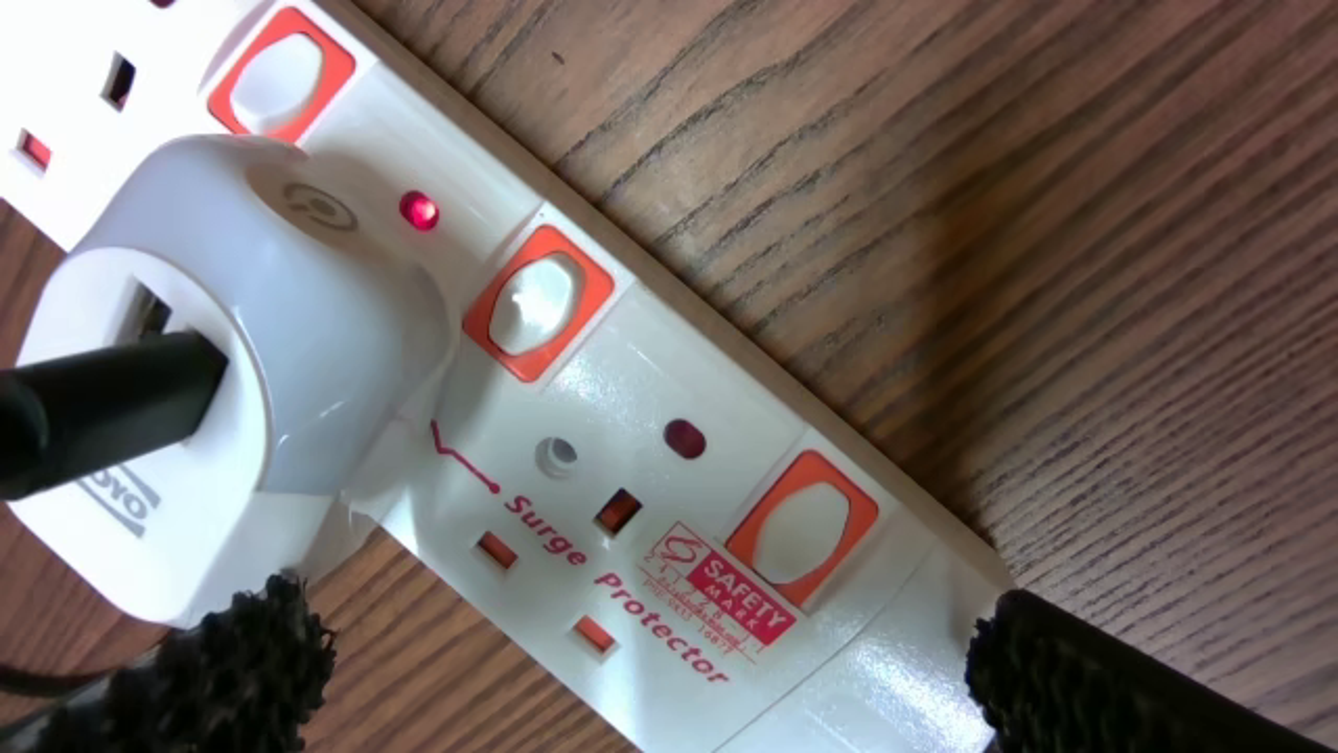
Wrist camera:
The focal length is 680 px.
**Question:** If the robot pushed the orange-framed switch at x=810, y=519 sideways toward the white plug adapter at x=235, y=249, would it push to the left or right, as seen by the camera?
**Answer:** left

**Question:** If a spotlight crossed the photo starting at the left edge, would it light the white plug adapter before or after lighting the centre?
**Answer:** before

**Question:** If you crop this photo from the top edge downward, is the white plug adapter the last of the two to be cut away, compared with the orange-framed switch?
**Answer:** no

